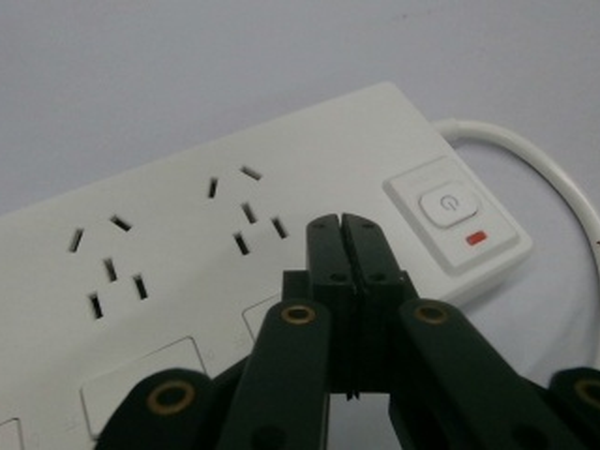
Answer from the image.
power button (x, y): (447,203)
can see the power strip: yes
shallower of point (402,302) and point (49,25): point (402,302)
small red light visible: yes
